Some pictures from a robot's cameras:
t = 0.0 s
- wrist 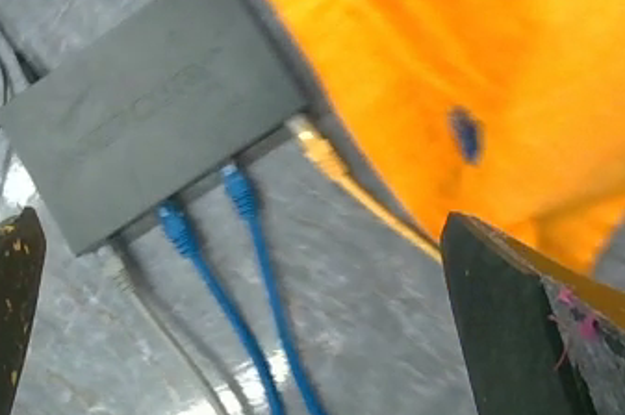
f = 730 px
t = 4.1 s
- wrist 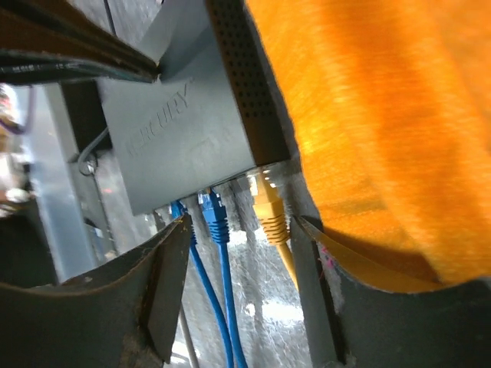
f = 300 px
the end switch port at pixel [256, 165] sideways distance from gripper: right 8 mm
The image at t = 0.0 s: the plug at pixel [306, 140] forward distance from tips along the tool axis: 181 mm
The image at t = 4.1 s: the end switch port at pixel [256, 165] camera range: 133 mm
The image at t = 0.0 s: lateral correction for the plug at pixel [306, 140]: right
